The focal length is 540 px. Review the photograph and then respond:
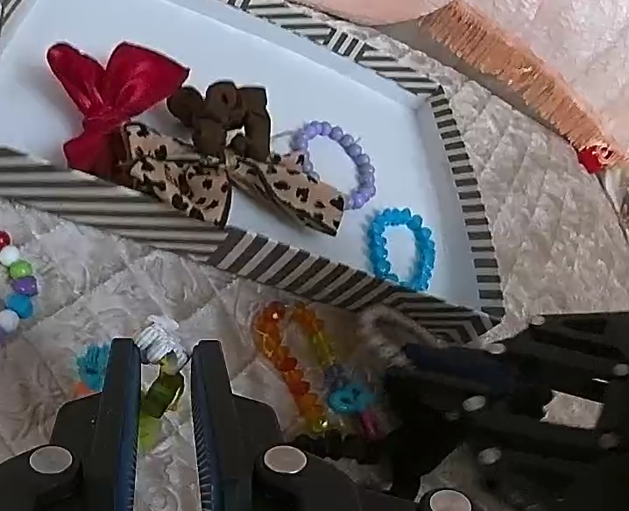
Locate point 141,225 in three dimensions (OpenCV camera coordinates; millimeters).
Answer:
(-78, -14, 237)

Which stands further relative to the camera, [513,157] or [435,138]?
[513,157]

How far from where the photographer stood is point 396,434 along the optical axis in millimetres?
256

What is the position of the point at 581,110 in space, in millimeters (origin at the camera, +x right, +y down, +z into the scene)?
(384, -188, 671)

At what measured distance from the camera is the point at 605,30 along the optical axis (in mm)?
574

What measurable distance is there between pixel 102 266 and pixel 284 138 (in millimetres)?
160

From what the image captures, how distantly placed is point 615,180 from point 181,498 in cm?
79.5

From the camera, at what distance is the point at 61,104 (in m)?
0.265

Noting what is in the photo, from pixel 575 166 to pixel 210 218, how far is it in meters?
0.637

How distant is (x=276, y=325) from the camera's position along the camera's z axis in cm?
26.5

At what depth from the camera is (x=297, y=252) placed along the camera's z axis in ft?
0.829

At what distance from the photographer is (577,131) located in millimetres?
710

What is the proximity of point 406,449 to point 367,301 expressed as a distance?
3.20 inches

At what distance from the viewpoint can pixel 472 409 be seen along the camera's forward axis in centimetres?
22.1

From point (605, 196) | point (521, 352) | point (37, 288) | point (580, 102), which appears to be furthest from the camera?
point (605, 196)

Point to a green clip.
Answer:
(159,402)

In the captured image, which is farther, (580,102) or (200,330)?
(580,102)

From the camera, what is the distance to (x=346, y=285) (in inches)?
10.92
